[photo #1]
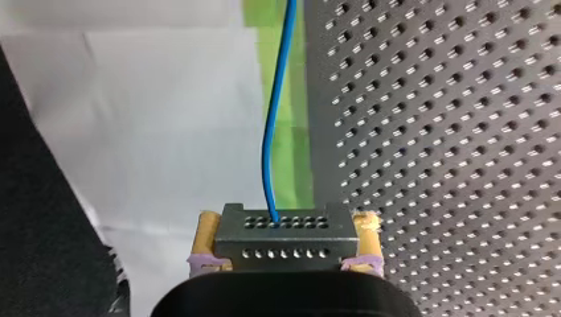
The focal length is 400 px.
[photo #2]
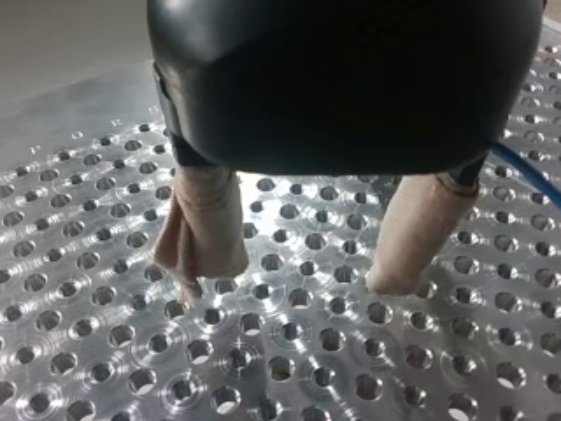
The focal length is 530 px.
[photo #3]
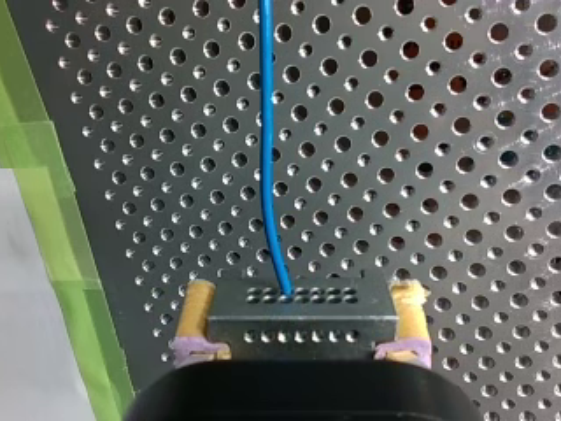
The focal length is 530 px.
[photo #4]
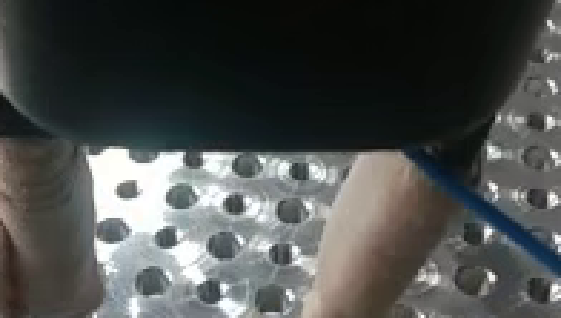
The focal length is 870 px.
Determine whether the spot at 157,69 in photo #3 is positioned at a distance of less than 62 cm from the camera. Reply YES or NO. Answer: YES
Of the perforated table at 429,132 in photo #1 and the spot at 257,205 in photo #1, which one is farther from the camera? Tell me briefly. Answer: The spot at 257,205 in photo #1, it's more distant.
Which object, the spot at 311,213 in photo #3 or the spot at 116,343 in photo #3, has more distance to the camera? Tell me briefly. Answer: That's the spot at 116,343 in photo #3.
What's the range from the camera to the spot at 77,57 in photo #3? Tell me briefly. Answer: I'd estimate 30.4 cm.
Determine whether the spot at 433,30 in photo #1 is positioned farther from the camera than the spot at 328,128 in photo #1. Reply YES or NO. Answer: NO
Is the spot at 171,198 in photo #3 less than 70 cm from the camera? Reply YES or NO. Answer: YES
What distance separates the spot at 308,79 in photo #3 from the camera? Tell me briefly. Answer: It's about 27.3 cm away.
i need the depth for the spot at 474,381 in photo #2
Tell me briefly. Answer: I'd estimate 16.5 cm.
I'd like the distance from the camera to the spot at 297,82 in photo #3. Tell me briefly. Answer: I'd say 27.5 cm.
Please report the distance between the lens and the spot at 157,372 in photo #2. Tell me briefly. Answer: The spot at 157,372 in photo #2 sits about 17.2 cm away.
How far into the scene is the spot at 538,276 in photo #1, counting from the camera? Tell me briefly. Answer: The depth is 35.6 cm.
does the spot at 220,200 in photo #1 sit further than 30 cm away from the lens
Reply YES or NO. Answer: YES
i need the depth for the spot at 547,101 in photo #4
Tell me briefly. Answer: Looks like 24.6 cm.
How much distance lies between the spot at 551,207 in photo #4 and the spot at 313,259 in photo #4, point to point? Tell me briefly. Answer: They're about 5.8 cm apart.
